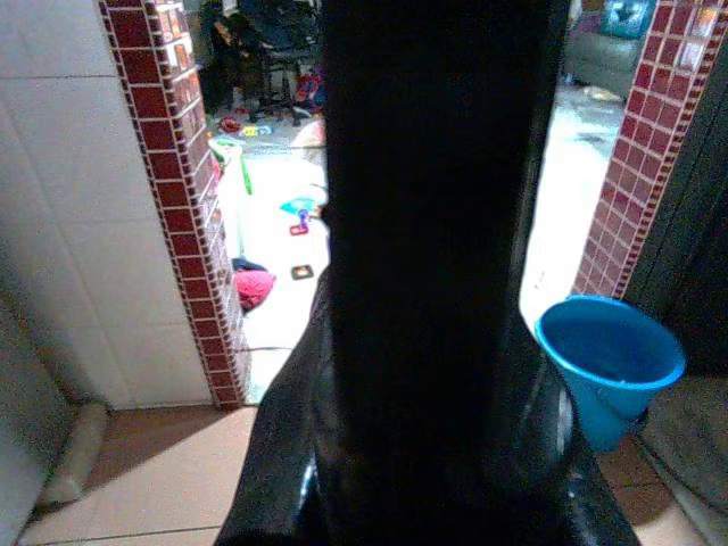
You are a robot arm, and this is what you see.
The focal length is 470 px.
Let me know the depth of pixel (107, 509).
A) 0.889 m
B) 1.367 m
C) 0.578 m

A

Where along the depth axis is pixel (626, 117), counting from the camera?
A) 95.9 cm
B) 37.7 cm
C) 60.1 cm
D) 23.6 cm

A

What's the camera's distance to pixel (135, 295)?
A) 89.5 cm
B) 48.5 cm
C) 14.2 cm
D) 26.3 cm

A

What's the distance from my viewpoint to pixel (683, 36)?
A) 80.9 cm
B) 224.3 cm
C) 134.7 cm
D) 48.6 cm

A

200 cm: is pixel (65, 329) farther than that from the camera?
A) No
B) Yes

A

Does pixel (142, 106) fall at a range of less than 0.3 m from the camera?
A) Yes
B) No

B

